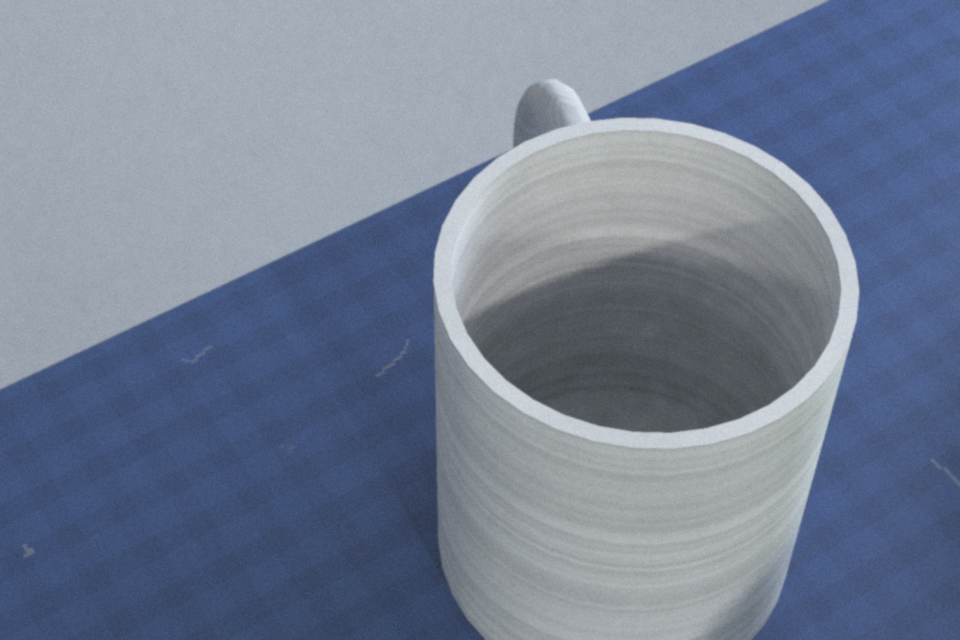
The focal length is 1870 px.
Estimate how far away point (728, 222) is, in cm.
35.1
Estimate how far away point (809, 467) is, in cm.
33.2
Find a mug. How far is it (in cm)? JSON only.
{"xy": [633, 337], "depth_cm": 38.8}
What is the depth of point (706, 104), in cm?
46.2
